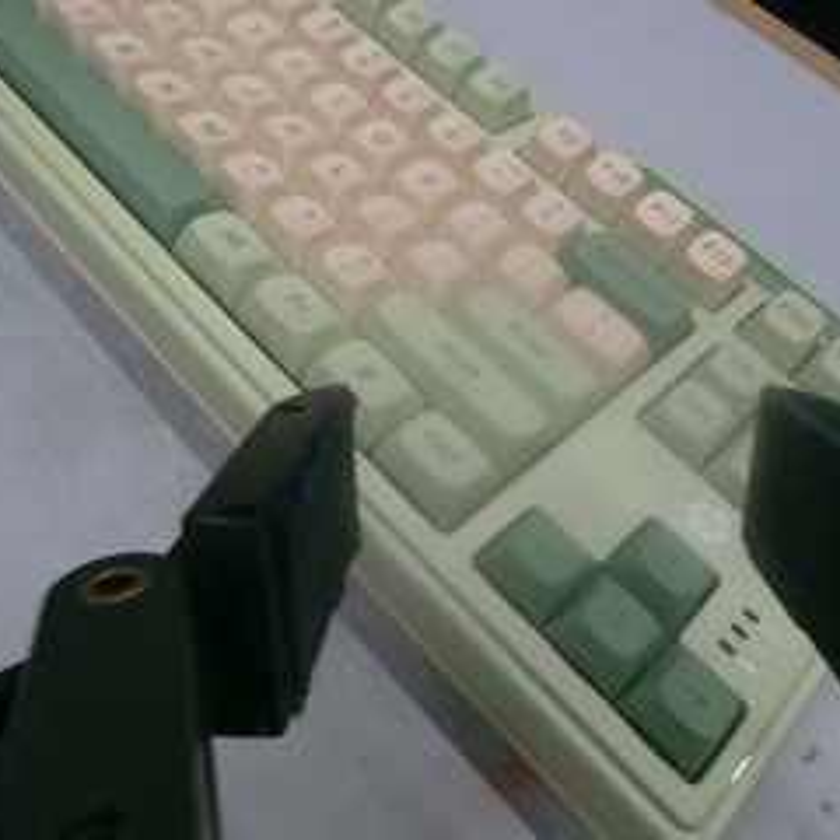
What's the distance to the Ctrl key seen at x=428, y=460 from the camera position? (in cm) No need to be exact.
15

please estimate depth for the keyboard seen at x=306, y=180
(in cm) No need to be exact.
20

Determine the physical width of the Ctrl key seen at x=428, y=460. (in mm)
21

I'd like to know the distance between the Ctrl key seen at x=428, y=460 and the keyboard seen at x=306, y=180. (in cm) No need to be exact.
9

